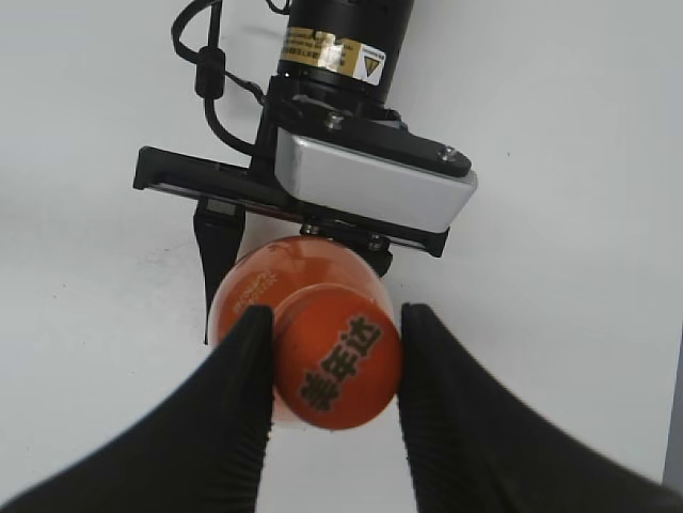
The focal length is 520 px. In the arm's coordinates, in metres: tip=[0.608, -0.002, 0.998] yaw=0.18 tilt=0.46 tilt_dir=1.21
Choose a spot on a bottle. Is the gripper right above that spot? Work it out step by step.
Bottle: pixel (337, 350)
Where the gripper would land: (338, 348)
Offset right in the picture: about -0.004 m
Offset up in the picture: about 0.003 m
Picture right, in the arm's axes = (cos(yaw), sin(yaw)) = (cos(0.18), sin(0.18)) = (0.984, 0.179)
Picture up, in the arm's axes = (-sin(yaw), cos(yaw)) = (-0.179, 0.984)
Move = offset right * picture right + offset up * picture up = -0.004 * (0.984, 0.179) + 0.003 * (-0.179, 0.984) = (-0.004, 0.002) m
New position = tip + move = (0.608, -0.002) + (-0.004, 0.002) = (0.604, 0.000) m
Distance to move = sqrt((-0.004)^2 + 0.002^2) = 0.004 m
Lined up (within 0.02 m)? 0.004 < 0.02, so yes
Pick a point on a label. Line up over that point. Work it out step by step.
Label: pixel (310, 47)
Where the gripper would land: (338, 348)
Offset right in the picture: about 0.030 m, ignoring height (the point only appears left of the landing spot because of the viewpoint)
Offset up in the picture: about 0.123 m
Picture right, in the arm's axes = (cos(yaw), sin(yaw)) = (cos(0.18), sin(0.18)) = (0.984, 0.179)
Picture up, in the arm's axes = (-sin(yaw), cos(yaw)) = (-0.179, 0.984)
Move = offset right * picture right + offset up * picture up = 0.030 * (0.984, 0.179) + 0.123 * (-0.179, 0.984) = (0.008, 0.126) m
New position = tip + move = (0.608, -0.002) + (0.008, 0.126) = (0.616, 0.124) m
Distance to move = sqrt(0.008^2 + 0.126^2) = 0.126 m
Lined up to begin with (within 0.02 m)? 0.126 >= 0.02, so no
